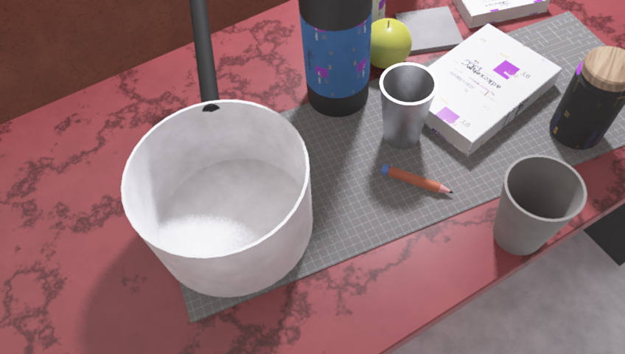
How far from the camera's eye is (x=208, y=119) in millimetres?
627

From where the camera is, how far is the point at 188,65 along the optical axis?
0.807 metres

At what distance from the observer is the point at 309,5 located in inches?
23.00

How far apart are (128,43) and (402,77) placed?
20.52 inches

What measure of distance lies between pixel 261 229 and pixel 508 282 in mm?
805

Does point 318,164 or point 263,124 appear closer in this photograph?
point 263,124

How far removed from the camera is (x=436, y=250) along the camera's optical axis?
0.614 m

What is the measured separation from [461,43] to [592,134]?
221 millimetres

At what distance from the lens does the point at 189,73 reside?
0.797 meters

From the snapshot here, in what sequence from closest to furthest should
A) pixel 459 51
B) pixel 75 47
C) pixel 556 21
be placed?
pixel 459 51, pixel 556 21, pixel 75 47

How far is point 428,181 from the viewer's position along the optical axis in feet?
2.129

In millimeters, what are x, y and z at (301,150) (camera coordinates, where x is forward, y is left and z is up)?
(578, 12, 30)

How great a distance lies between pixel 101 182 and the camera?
0.696 metres

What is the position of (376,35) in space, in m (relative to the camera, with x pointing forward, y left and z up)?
(0.729, -0.089, 0.199)

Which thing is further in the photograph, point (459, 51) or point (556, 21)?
point (556, 21)

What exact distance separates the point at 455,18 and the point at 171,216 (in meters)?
0.534

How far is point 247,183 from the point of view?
0.674 metres
